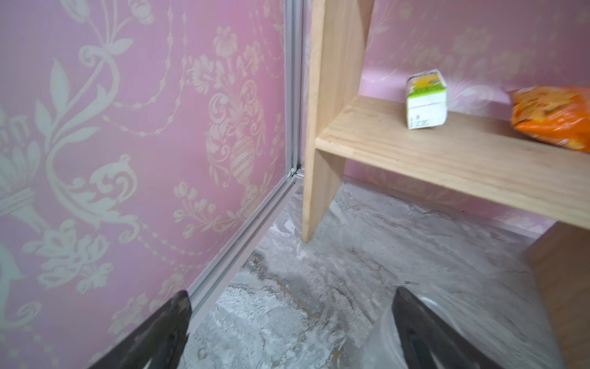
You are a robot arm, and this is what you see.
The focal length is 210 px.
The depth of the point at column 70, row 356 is 0.24 metres.
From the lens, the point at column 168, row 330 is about 0.08 metres away.
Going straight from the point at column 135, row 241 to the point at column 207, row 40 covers 0.27 metres.
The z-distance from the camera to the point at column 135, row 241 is 0.27 metres.
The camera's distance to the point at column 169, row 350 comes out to 0.08 metres.
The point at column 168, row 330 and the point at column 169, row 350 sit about 0.01 metres from each other.
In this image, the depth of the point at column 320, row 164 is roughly 0.33 metres.
